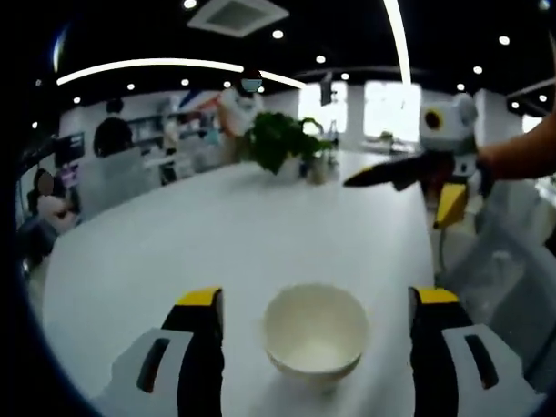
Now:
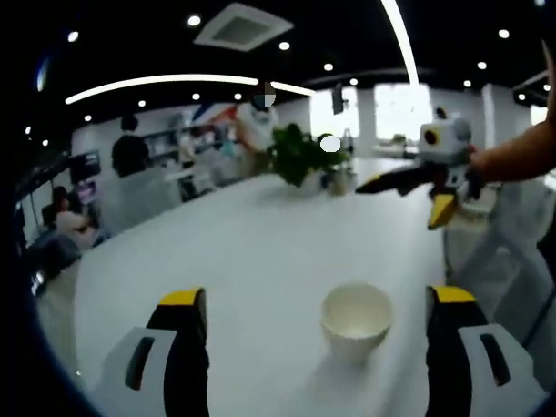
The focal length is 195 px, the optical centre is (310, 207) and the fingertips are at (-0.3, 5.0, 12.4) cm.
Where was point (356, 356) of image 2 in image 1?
[315, 385]
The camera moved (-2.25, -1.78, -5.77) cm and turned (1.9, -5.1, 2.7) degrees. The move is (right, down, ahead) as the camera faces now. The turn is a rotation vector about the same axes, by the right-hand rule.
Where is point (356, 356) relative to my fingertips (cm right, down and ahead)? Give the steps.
Same point in image 1: (315, 385)
Lens distortion: too large to triangulate
Depth ≈ 16.0 cm
Right of the camera ≈ 4.9 cm
Down from the camera ≈ 16.0 cm
From the fingertips = (right, down, depth) - fingertips = (4.9, 16.0, 16.0) - (-0.3, 5.0, 12.4) = (5.2, 11.0, 3.6) cm
Is that point where the fingertips would close? no
